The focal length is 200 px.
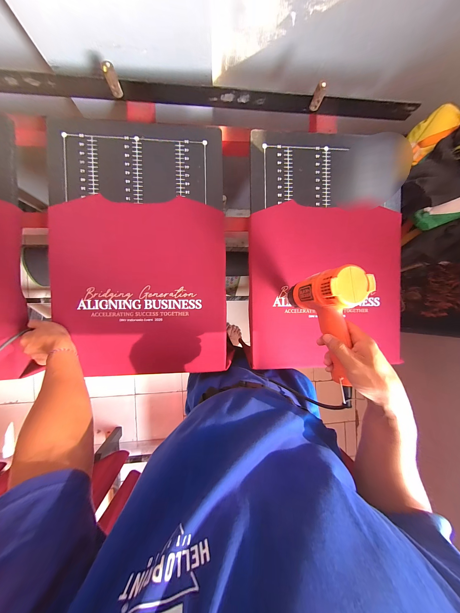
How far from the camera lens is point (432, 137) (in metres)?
0.602

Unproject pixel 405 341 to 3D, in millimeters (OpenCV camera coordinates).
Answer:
(1104, 220, 1289)

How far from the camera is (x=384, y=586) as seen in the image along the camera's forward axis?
0.525 feet

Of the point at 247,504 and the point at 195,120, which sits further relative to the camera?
the point at 195,120

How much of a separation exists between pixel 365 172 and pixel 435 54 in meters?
0.400

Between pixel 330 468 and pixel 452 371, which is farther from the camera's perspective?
pixel 452 371

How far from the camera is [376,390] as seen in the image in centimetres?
27.3

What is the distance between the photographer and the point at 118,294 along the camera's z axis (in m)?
0.493

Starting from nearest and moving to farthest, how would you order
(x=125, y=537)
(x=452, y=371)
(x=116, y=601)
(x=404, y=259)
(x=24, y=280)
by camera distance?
(x=116, y=601), (x=125, y=537), (x=404, y=259), (x=452, y=371), (x=24, y=280)

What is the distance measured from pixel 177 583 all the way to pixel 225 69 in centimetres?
94.0

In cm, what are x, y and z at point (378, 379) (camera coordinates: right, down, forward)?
(20.0, 9.9, 27.5)

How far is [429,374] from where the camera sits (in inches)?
47.48

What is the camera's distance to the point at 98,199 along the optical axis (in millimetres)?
484

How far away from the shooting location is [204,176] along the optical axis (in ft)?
1.656

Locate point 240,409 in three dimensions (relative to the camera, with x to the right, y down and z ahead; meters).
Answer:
(0.018, 0.169, 0.335)

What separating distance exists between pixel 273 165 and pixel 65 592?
2.375 ft

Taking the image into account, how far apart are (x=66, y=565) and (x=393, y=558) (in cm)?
28.4

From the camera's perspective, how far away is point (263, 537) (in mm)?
182

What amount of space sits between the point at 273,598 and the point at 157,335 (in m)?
0.434

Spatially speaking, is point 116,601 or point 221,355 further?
point 221,355

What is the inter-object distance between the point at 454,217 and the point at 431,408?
4.071 feet

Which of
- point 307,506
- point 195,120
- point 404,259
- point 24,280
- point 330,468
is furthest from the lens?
point 24,280

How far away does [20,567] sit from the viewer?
0.166m
